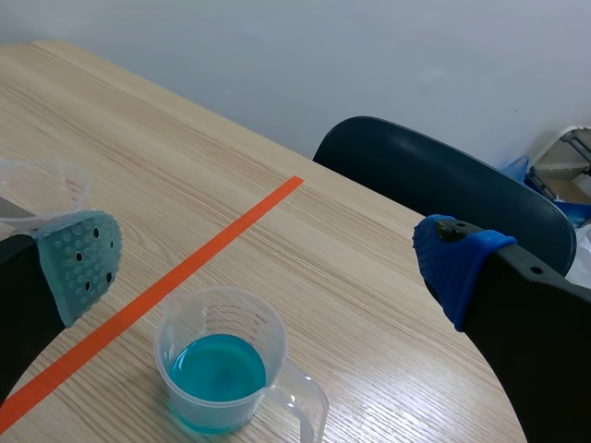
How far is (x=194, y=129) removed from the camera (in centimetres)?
62.5

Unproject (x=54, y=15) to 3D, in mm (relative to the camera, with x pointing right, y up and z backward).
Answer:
(-523, 433, -756)

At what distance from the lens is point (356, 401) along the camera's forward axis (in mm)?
331

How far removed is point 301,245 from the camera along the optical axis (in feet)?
1.53

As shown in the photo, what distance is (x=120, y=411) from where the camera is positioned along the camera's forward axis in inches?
11.13

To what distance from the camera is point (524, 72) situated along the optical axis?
142.0 cm

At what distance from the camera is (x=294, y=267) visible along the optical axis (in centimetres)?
43.8

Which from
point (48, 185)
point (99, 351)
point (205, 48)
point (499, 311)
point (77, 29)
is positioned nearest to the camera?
point (499, 311)

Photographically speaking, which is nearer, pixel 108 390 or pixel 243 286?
pixel 108 390

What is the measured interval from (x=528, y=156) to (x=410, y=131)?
1.59 metres

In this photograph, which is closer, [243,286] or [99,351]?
[99,351]

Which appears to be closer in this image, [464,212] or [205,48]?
[464,212]

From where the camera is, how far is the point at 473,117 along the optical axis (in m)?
1.49

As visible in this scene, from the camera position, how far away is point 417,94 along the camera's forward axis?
1291 mm

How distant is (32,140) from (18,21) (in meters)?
0.42

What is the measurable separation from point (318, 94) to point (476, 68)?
0.63 metres

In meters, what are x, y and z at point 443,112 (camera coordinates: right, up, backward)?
(0.557, 0.418, -1.402)

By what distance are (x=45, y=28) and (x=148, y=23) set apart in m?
0.21

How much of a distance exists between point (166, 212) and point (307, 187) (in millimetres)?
215

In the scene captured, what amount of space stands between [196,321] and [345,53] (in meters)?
0.99

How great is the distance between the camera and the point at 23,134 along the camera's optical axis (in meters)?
0.52

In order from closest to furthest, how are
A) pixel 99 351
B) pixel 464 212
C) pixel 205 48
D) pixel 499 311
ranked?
pixel 499 311 → pixel 99 351 → pixel 464 212 → pixel 205 48

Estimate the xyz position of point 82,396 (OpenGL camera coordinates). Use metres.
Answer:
(-0.174, -0.142, -0.285)
